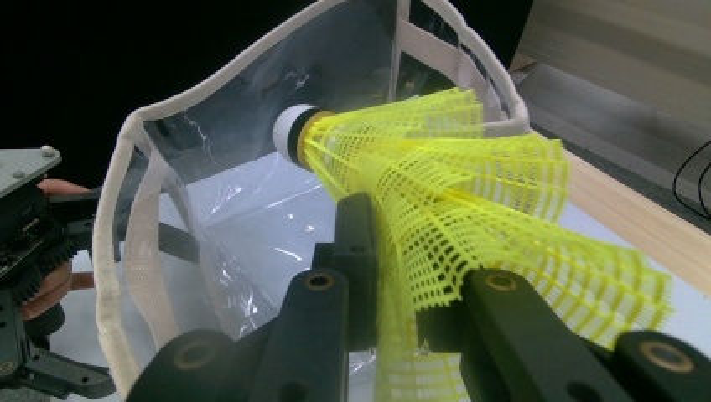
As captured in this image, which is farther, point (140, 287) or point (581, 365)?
point (140, 287)

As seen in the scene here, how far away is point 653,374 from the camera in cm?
5.1

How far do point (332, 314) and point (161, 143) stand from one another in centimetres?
21.8

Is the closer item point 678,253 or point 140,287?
point 140,287

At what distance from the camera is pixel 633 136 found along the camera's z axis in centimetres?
153.6

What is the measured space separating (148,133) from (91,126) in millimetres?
697

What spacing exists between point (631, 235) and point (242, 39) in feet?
2.664

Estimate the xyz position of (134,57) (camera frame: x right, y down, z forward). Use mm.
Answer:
(-441, -286, 724)

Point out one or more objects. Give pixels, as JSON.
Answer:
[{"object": "cork", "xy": [292, 131]}]

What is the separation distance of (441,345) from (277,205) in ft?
1.151

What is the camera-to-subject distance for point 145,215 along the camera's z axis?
0.229 m

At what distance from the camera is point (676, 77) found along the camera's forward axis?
1.155 m

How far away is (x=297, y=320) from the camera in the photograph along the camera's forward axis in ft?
0.196

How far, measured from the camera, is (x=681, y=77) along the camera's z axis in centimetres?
114.4

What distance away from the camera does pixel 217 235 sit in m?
0.381

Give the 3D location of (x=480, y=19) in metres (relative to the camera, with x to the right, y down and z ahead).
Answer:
(0.363, -0.526, 1.050)

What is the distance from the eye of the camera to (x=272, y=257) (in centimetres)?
36.1

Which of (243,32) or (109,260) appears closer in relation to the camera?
(109,260)
